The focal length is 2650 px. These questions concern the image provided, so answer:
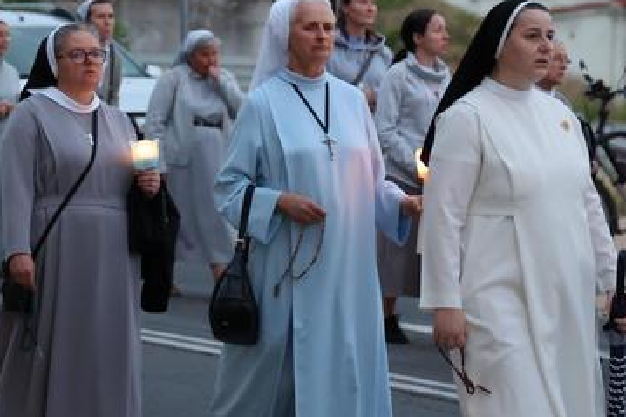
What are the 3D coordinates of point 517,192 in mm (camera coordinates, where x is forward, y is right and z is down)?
(8577, 661, -51)

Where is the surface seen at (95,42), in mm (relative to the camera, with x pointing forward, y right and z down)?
(10599, -873, -664)

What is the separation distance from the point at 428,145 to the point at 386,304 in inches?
280

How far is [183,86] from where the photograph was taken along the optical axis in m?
18.3

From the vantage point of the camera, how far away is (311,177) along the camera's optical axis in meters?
9.58

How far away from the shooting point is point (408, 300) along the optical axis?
18987mm

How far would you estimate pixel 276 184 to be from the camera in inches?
380

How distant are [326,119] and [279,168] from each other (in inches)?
9.8

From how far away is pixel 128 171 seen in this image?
10.6 meters

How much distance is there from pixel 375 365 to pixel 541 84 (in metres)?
4.81

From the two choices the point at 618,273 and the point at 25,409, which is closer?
the point at 618,273

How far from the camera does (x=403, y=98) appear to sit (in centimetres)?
1573

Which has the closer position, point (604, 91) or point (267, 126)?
point (267, 126)

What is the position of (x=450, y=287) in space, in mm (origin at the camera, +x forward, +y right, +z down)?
(8503, 443, 252)

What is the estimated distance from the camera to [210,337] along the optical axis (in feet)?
51.7

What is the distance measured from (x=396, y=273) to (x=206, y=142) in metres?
2.85

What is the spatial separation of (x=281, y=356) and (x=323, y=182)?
2.13ft

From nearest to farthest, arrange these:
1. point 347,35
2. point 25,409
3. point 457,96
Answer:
point 457,96
point 25,409
point 347,35

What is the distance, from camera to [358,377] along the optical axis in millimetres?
9506

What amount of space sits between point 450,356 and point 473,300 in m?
0.22

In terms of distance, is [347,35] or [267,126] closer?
[267,126]

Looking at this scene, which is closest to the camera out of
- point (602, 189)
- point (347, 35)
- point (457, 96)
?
point (457, 96)

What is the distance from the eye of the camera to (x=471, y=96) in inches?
343
